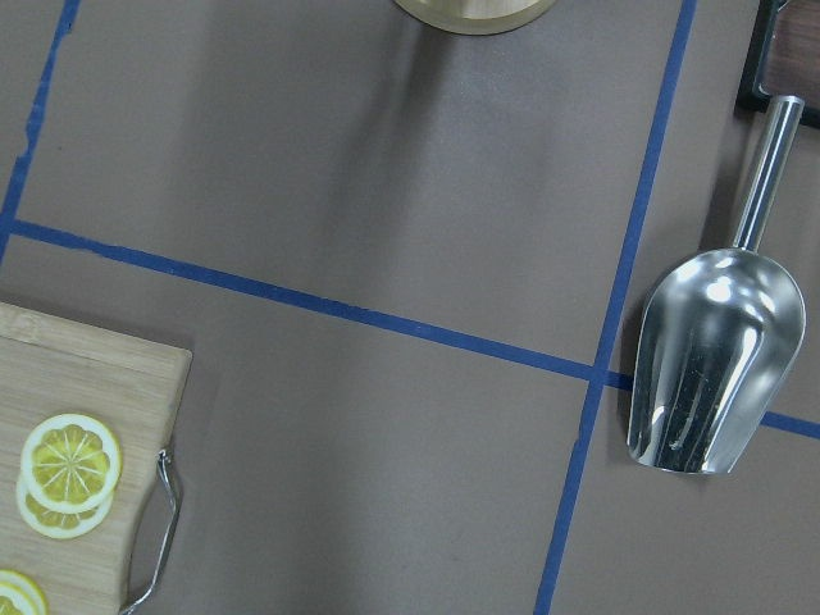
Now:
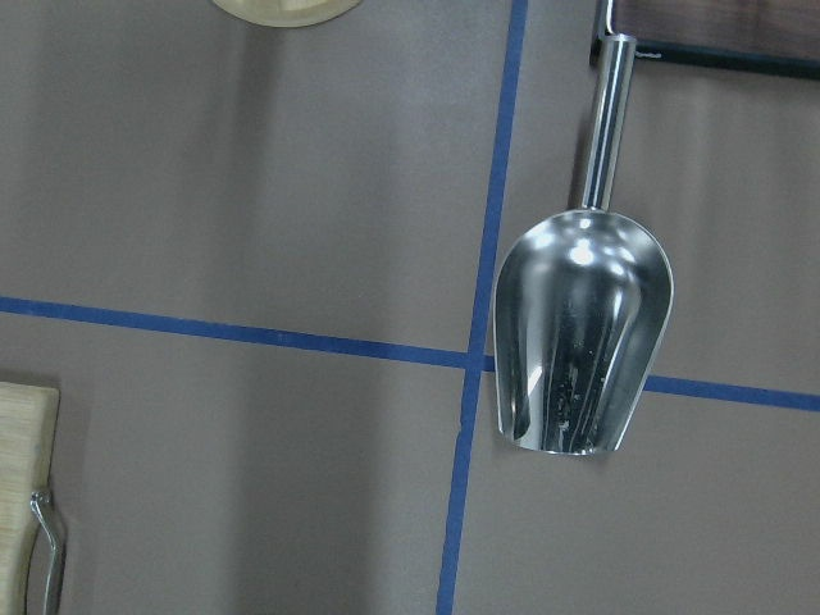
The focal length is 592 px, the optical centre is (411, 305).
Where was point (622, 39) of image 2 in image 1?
[791, 100]
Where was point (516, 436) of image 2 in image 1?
[639, 452]
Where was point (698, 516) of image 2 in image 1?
[782, 540]
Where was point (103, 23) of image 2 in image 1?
[278, 0]
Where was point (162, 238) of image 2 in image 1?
[313, 219]
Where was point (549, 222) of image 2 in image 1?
[699, 257]
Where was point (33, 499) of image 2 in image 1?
[161, 457]
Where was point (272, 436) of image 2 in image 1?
[398, 422]
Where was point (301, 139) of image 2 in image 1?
[460, 142]
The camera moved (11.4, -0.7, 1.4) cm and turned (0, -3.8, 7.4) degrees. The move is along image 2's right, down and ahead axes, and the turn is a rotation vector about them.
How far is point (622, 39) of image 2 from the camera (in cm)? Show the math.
Same point in image 1: (791, 100)
Lens distortion: small
With the camera's turn undone = (791, 100) rotated by (0, 3.8, -7.4) degrees = (817, 39)
Parallax in x = 817 - 622 = 195 px
Pixels from centre = 817 - 411 = 406 px
Depth = (focal length × move right - pixels from centre × move ahead) / parallax = (592 × 11.4 - 406 × 1.4) / 195 = (6748.8 - 568.4) / 195 = 6180.4 / 195 = 31.7 cm
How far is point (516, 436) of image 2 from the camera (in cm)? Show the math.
Same point in image 1: (639, 452)
Lens distortion: small
With the camera's turn undone = (639, 452) rotated by (0, 3.8, -7.4) degrees = (703, 422)
Parallax in x = 703 - 516 = 187 px
Pixels from centre = 703 - 411 = 292 px
Depth = (focal length × move right - pixels from centre × move ahead) / parallax = (592 × 11.4 - 292 × 1.4) / 187 = (6748.8 - 408.8) / 187 = 6340 / 187 = 33.9 cm
